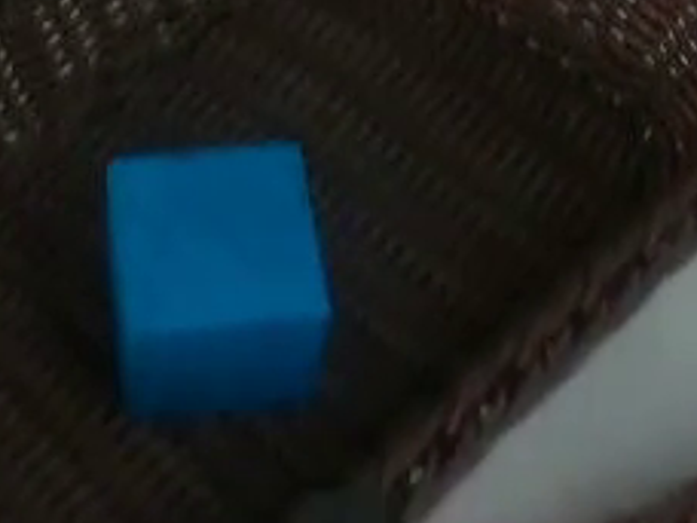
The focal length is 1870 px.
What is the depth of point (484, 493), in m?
0.495
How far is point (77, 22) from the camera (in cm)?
52.4
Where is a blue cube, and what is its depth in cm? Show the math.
Position in the image: (215, 237)
Opposite edges: (209, 151), (229, 411)
Span in the image = √((229 - 209)² + (411 - 151)²) = 261 px
Actual span ≈ 6.7 cm
Depth = focal length × actual span / span in the image = 1870 × 6.7 / 261 = 48.0 cm
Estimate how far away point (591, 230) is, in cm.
52.6
